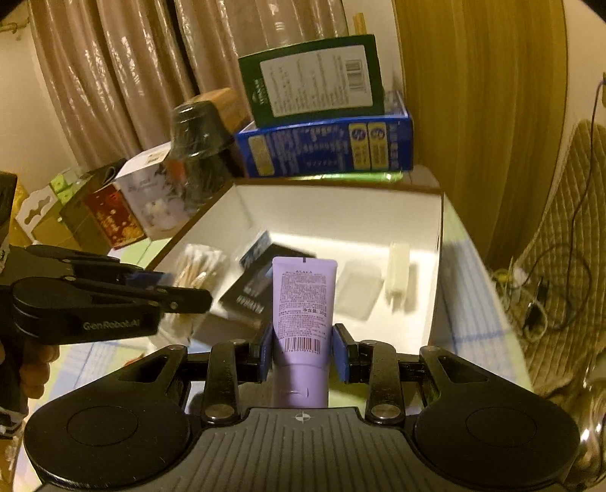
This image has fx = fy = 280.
<question>From this vantage point, how far off is the point at x=139, y=167?
A. 75 cm B. 19 cm C. 47 cm D. 30 cm</question>
<answer>C</answer>
<question>Checking: how far is the point at x=530, y=370 from my camera right now?
A. 14 cm B. 49 cm C. 26 cm D. 7 cm</question>
<answer>B</answer>
<question>How much is the distance from the point at x=479, y=319 to the point at x=350, y=48?
A. 40 cm B. 57 cm</question>
<answer>A</answer>
